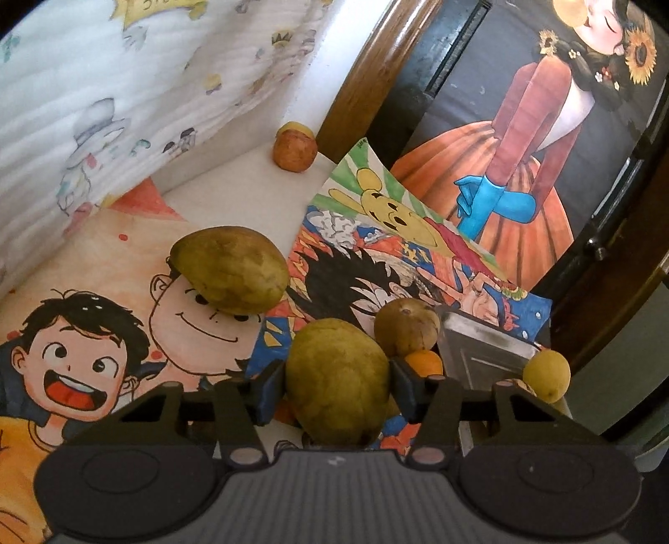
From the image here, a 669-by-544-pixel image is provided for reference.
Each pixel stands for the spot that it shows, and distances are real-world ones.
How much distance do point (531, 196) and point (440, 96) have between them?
361 millimetres

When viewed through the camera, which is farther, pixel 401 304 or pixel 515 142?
pixel 515 142

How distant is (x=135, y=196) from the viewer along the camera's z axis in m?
0.193

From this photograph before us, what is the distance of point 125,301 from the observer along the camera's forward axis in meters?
0.152

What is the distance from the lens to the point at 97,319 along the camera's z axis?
13.2cm

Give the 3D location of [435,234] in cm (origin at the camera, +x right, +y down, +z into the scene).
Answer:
(17.0, -9.6, 50.9)

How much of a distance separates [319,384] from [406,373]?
3.4 cm

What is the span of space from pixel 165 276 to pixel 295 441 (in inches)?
5.16

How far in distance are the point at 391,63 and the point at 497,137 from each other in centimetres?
38.2

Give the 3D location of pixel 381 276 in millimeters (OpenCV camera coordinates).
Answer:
(45, -14, 315)

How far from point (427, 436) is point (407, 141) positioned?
74.2cm

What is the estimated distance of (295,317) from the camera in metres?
0.211

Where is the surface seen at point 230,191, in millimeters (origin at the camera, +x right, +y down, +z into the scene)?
(-112, -105, 303)

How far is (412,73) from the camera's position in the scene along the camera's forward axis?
1.897ft

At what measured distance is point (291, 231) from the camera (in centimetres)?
30.1

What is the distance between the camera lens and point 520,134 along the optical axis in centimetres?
61.1

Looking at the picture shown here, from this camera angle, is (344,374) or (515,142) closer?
(344,374)

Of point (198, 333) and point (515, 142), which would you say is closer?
point (198, 333)

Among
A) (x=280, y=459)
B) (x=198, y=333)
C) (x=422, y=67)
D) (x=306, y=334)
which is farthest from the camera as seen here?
(x=422, y=67)

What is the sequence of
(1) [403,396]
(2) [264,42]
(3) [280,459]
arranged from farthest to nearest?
(2) [264,42] → (1) [403,396] → (3) [280,459]

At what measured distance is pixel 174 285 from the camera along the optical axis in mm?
181

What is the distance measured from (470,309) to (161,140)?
0.350 meters

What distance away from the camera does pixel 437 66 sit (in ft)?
1.828
